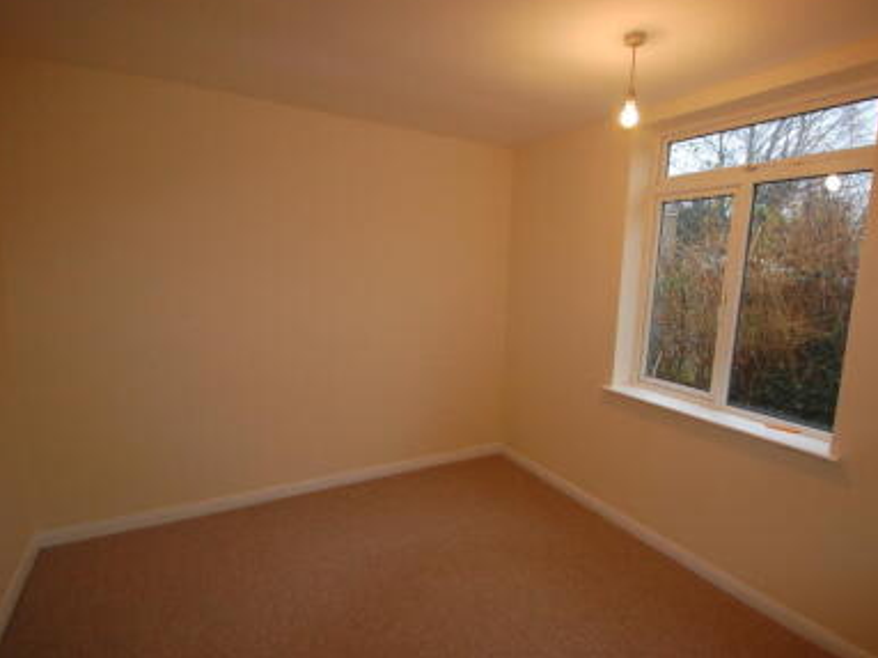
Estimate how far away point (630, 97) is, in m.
1.742
